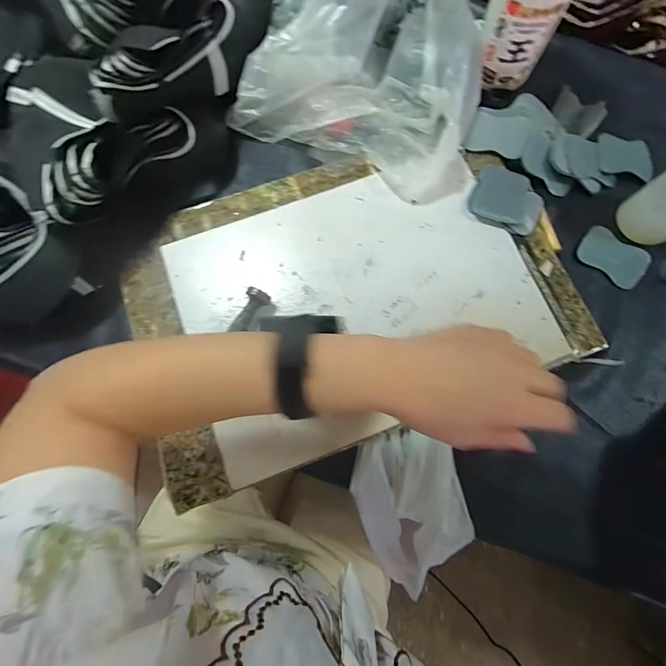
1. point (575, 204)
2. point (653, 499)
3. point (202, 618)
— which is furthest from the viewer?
point (575, 204)

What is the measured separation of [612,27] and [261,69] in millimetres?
464

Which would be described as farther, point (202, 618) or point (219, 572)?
point (219, 572)

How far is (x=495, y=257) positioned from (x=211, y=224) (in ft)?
1.117

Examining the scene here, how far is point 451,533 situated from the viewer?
1.184 ft

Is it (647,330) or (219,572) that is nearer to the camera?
(219,572)

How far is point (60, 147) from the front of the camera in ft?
1.148

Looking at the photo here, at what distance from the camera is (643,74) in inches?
19.41

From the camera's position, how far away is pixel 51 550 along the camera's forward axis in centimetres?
16.2

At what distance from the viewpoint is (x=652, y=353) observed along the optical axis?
407 millimetres

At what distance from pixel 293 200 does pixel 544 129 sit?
0.329 metres

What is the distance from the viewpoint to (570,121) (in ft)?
1.536

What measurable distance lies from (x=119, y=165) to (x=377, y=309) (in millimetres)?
311

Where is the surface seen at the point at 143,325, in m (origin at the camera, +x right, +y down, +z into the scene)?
(-0.213, -0.008, 0.402)

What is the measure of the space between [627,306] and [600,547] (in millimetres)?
269

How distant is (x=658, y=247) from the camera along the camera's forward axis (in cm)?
42.7

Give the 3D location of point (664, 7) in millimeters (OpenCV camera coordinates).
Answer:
(433, -426, 466)

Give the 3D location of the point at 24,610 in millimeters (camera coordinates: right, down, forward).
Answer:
(-125, 112, 144)

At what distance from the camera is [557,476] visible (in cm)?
38.7

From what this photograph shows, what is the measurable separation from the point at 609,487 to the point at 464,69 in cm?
49.0

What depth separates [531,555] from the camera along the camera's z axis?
15.58 inches

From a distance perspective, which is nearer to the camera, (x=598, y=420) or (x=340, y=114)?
(x=598, y=420)

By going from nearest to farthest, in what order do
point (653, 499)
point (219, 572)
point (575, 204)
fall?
point (219, 572) < point (653, 499) < point (575, 204)
